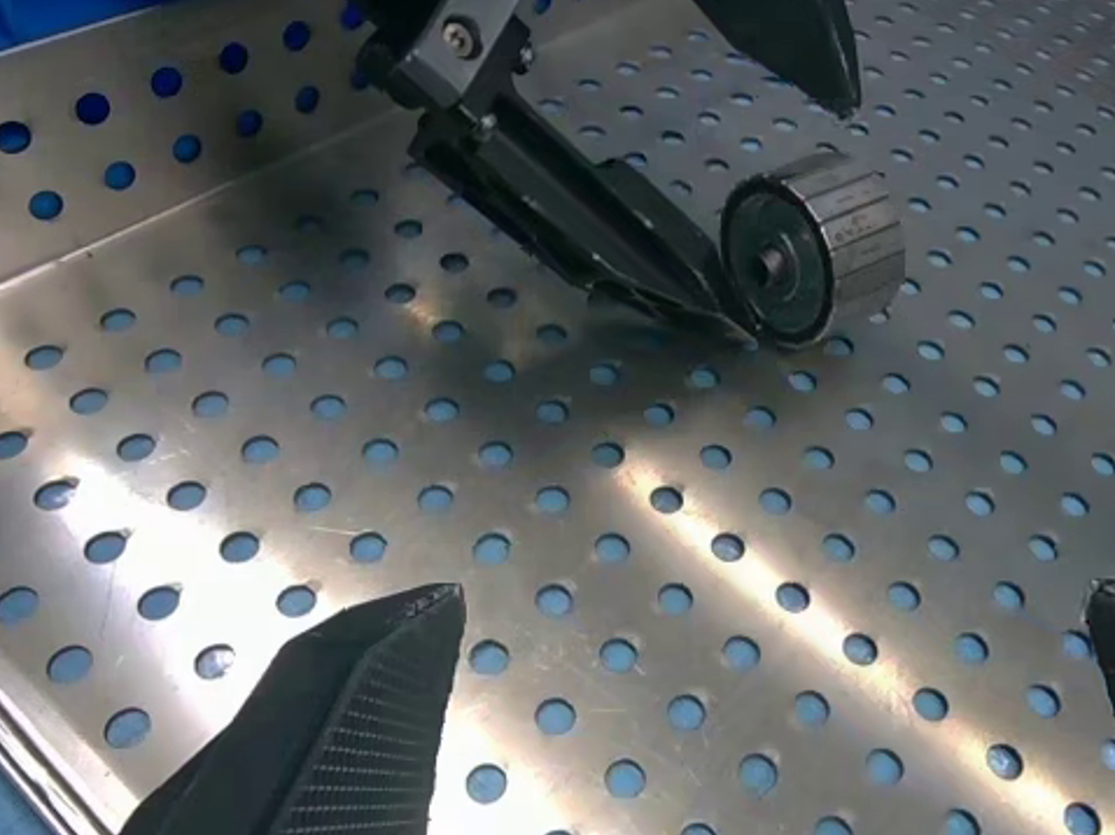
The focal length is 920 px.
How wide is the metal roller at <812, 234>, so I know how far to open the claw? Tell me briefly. Best guess: 4.2 centimeters.
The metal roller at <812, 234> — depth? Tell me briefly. 21.3 centimeters.
